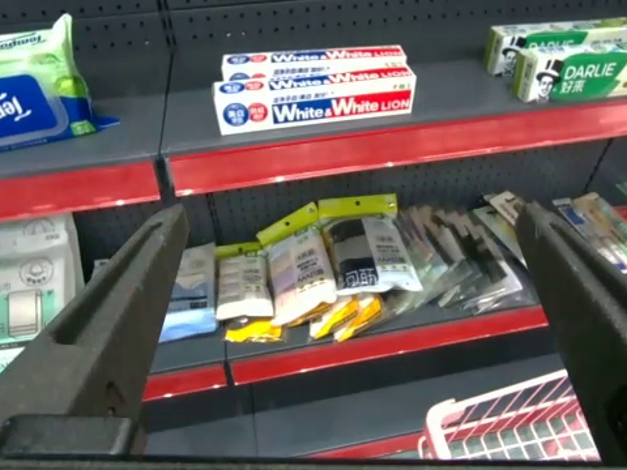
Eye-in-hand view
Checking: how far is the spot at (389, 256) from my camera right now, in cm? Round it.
approx. 73 cm
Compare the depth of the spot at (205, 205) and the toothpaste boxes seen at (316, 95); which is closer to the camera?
the toothpaste boxes seen at (316, 95)
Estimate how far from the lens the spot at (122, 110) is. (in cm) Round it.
approx. 50 cm
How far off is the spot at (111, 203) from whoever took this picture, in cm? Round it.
approx. 43 cm
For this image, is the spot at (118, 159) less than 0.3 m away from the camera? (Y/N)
N
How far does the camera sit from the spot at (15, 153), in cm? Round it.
approx. 44 cm
